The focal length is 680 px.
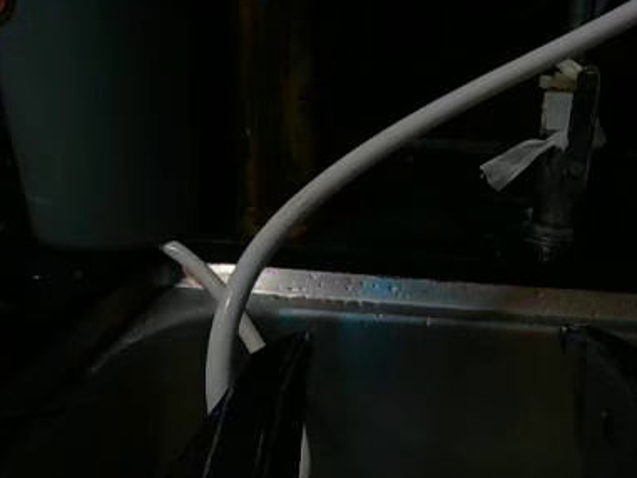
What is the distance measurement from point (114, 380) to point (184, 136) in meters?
0.16

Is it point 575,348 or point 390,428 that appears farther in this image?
point 390,428

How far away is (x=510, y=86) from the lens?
321 mm

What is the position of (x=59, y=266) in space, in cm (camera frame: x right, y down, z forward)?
(-15.2, 1.6, 41.7)

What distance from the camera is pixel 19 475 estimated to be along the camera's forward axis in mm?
315

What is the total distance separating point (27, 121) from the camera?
42.0 cm

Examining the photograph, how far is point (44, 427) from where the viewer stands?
335 mm

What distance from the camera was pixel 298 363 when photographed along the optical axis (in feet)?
0.32

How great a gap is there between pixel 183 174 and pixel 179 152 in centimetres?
1.4

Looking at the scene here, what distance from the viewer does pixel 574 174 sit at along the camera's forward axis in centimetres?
39.3

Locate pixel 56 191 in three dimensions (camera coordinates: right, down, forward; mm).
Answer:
(-158, -29, 429)

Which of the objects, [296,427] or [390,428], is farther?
[390,428]

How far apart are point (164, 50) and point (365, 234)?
0.17 m

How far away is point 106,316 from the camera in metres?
0.40

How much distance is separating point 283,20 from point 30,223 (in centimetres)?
20.8

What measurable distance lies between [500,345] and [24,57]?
0.33 meters

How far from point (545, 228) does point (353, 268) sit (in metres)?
0.13

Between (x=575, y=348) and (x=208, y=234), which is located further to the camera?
(x=208, y=234)

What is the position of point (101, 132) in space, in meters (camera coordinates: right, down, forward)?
(-0.127, -0.063, 0.414)

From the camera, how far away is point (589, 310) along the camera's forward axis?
0.41m

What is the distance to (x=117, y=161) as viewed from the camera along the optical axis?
0.42 metres
